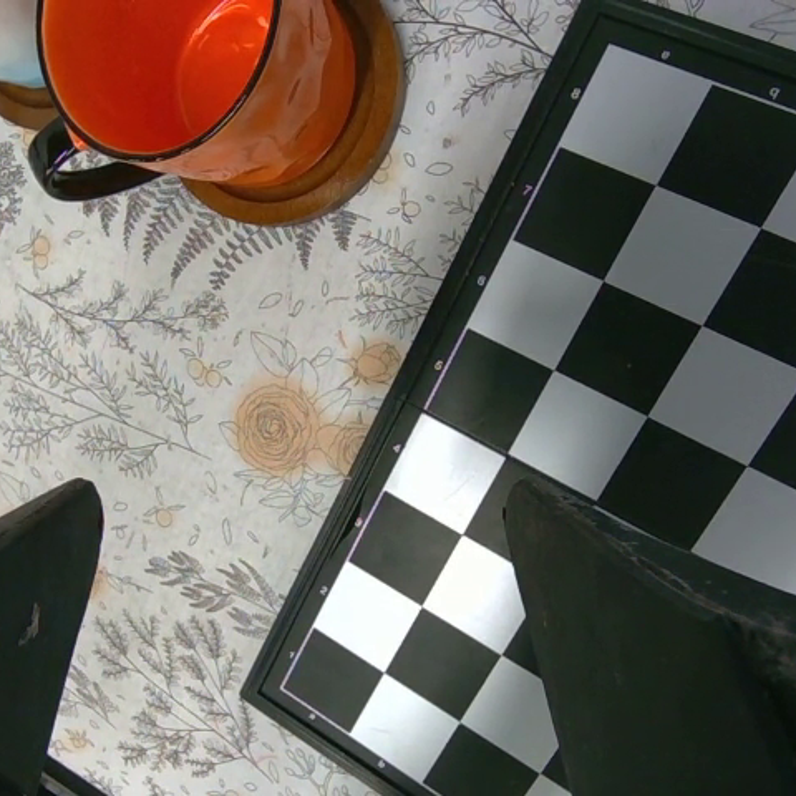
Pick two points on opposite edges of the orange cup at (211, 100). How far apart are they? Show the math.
Physical size: about 10.6 cm
Endpoints: (55, 100), (352, 100)
Apparent size = 352 - 55 = 297 px
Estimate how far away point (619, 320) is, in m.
0.251
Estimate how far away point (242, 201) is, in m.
0.307
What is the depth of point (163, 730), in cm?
37.3
